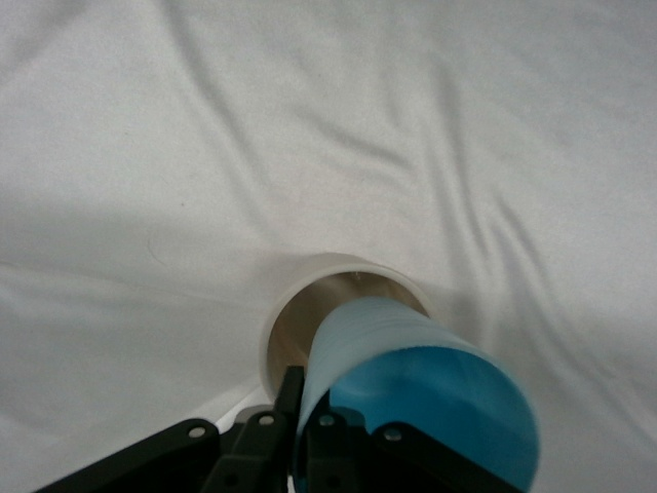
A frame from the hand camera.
Operator: pixel x=636, y=382 or the blue cup at x=412, y=395 nearer to camera
A) pixel x=636, y=382
B) the blue cup at x=412, y=395
Robot: B
Operator: For this image, determine the depth of the mug at x=294, y=312.
A) 1048 mm
B) 429 mm
C) 274 mm
D) 670 mm
Robot: C
Operator: what depth is pixel x=626, y=415 at
A) 181 mm
B) 305 mm
Robot: B
Operator: Depth reading at pixel x=175, y=277?
A) 125 mm
B) 268 mm
Robot: B
